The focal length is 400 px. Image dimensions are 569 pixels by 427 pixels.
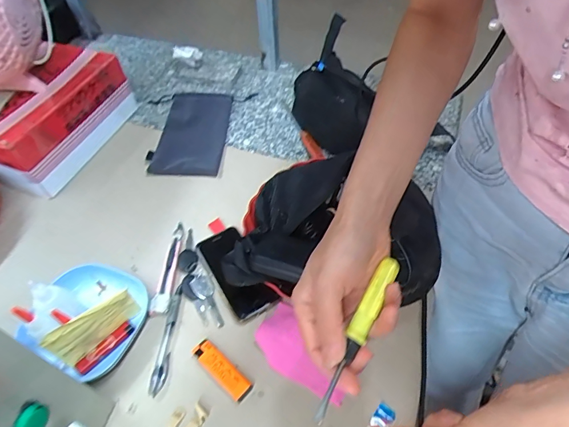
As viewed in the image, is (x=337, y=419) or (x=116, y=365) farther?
(x=116, y=365)

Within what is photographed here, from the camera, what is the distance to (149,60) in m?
0.915

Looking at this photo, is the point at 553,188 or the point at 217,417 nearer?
the point at 553,188

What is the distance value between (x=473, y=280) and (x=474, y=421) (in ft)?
0.807

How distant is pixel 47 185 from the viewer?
661 mm

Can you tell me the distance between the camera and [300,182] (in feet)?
1.833

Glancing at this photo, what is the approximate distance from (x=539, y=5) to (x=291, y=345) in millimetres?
391

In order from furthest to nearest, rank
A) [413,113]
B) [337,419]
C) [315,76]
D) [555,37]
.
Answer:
[315,76]
[337,419]
[413,113]
[555,37]

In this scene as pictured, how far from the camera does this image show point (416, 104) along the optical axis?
355mm

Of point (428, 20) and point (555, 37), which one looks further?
point (428, 20)

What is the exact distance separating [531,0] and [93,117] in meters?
0.669

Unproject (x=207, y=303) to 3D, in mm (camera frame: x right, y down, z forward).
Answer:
(-99, 117, 524)

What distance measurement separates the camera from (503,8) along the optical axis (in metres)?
0.260

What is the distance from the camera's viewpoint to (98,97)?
699 millimetres

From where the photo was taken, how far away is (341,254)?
30.4 cm

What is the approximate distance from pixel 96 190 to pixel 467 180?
58.3cm

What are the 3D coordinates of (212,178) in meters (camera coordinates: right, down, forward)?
(-0.122, -0.059, 0.684)

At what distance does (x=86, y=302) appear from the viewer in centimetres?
53.1

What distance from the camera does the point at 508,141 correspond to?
360 millimetres

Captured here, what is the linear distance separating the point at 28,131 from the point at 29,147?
0.030m

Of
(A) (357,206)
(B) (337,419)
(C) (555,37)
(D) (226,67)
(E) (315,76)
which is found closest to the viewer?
(C) (555,37)

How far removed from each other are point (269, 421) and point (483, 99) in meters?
0.409

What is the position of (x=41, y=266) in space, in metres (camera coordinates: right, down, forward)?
(-0.374, 0.082, 0.624)
